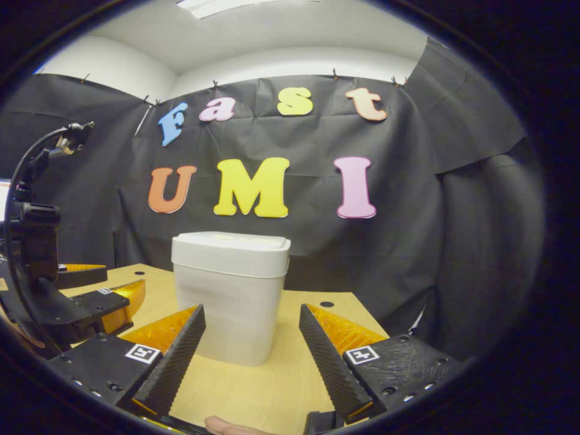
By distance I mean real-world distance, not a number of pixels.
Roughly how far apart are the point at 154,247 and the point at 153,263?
0.369ft

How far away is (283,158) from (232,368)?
880 mm

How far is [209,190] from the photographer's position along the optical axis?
868 mm

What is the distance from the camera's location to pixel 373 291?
734 millimetres

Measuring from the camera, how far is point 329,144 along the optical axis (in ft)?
2.715

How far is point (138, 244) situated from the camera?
0.857m

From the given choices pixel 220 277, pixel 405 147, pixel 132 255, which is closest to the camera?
pixel 220 277

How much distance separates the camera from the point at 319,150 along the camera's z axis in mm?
832

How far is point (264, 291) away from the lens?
10.46 inches

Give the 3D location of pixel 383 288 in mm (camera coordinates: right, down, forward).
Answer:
(427, 340, 722)

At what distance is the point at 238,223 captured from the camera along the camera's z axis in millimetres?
840

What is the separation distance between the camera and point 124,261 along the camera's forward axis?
0.857m

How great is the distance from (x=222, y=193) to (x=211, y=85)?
98.8 cm

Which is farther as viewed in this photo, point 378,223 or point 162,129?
point 162,129

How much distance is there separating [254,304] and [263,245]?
0.106 meters

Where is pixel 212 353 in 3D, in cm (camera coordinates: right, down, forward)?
(-13.9, 31.4, 27.2)

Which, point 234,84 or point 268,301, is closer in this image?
point 268,301

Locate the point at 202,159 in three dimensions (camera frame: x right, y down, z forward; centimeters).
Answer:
(-44.4, -35.1, 89.3)

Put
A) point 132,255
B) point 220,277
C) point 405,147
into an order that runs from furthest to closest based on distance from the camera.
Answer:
point 132,255, point 405,147, point 220,277

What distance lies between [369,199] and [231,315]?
0.704 metres

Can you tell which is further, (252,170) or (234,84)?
(234,84)

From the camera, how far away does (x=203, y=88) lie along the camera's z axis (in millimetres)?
992

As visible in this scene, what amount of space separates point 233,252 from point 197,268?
0.070m
